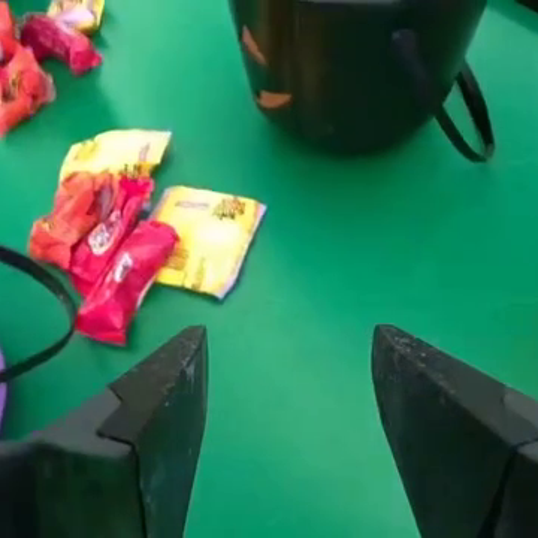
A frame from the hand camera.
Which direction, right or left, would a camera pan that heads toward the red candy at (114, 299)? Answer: left
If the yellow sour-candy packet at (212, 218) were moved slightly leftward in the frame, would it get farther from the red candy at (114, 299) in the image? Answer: no
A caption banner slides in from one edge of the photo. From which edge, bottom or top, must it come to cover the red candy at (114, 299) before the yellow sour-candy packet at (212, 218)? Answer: bottom
